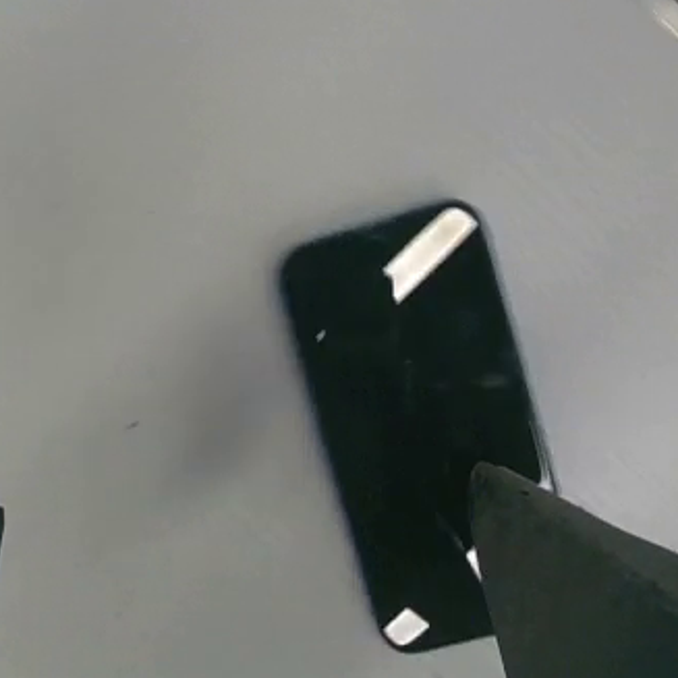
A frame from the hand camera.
The distance separating the phone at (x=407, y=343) from the fingertips is 13.9 cm.
